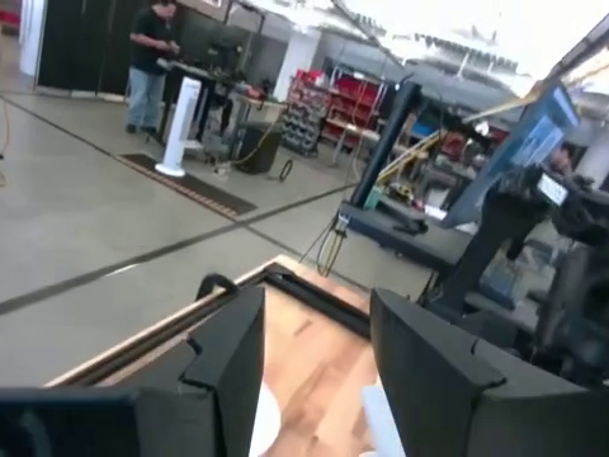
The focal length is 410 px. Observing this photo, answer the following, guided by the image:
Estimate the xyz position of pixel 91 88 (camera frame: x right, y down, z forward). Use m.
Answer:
(-2.589, -1.707, 4.844)

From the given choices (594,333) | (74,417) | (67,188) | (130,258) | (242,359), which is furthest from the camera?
(67,188)

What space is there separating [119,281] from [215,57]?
120.40 inches

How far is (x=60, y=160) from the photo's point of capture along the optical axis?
314.7 cm

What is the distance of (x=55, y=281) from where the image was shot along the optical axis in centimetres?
187.5

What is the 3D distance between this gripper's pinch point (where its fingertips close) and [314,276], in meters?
0.953

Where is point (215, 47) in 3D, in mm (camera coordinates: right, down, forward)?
(-939, -1890, 4249)

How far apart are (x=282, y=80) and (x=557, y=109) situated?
14.979 feet

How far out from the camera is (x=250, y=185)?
428.1 centimetres

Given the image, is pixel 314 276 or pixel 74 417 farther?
pixel 314 276

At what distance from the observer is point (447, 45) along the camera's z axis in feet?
15.486

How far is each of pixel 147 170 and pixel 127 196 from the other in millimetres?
665

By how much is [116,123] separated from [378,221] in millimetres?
4233

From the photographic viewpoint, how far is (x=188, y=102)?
147.66 inches

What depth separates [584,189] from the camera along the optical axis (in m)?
0.455

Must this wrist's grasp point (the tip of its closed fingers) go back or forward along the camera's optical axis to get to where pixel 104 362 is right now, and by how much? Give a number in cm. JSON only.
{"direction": "forward", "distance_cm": 42.8}

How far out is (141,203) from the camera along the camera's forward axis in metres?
2.980

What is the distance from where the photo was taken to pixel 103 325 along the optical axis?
1.738 meters

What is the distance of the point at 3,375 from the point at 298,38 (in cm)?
488.4

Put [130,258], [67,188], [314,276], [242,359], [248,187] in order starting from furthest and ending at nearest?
[248,187], [67,188], [130,258], [314,276], [242,359]

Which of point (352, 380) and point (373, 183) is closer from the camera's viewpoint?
point (352, 380)

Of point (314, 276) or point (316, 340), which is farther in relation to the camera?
point (314, 276)

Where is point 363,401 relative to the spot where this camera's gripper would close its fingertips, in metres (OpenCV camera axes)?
(0.092, 0.263, 0.564)

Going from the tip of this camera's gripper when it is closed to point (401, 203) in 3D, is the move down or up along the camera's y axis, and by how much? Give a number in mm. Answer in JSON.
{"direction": "up", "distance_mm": 104}

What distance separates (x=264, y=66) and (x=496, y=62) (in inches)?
106.97

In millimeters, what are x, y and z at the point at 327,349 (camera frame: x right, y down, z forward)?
(44, 235, 796)

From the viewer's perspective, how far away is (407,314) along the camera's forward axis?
0.087m
